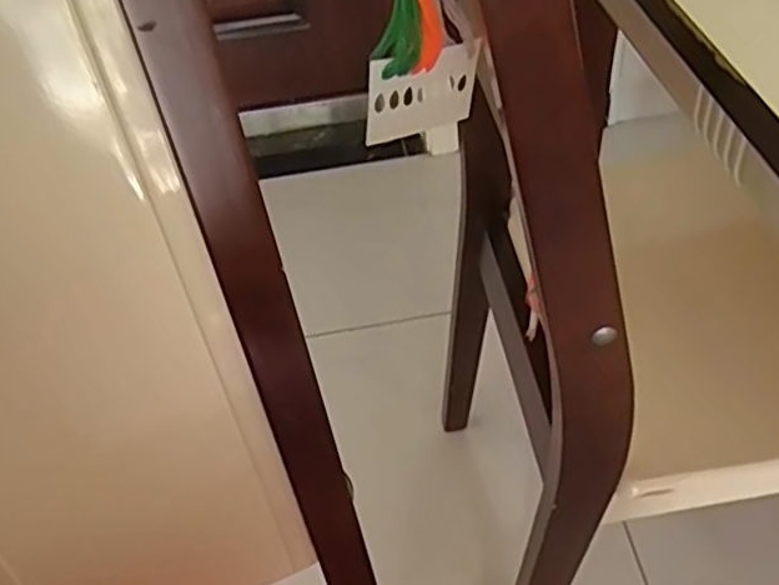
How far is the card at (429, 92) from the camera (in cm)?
52.6
